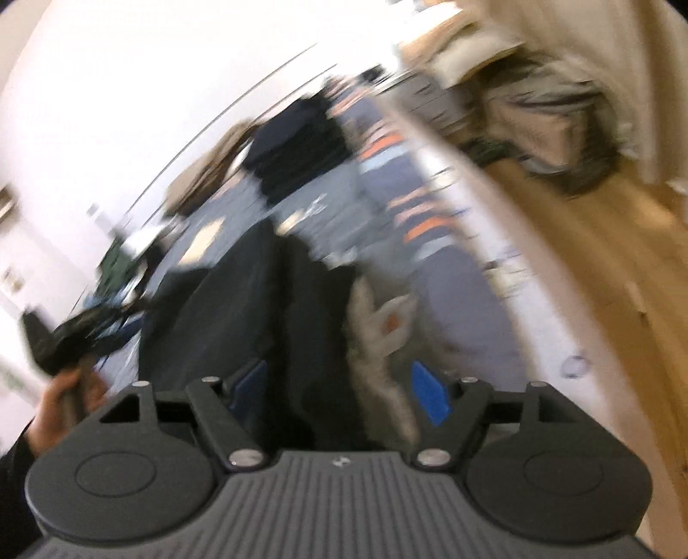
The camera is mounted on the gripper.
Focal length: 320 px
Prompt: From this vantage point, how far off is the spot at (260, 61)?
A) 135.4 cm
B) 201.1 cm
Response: A

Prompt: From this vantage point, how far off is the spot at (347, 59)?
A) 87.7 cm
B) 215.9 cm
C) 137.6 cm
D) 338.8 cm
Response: C

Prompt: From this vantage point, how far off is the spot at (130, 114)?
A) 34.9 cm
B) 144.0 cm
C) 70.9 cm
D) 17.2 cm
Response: B

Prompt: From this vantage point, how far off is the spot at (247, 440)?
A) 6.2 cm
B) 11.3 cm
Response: A

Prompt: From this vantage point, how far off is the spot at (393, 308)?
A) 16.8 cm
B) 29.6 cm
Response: B

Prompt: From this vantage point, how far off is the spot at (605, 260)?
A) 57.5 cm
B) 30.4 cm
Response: A

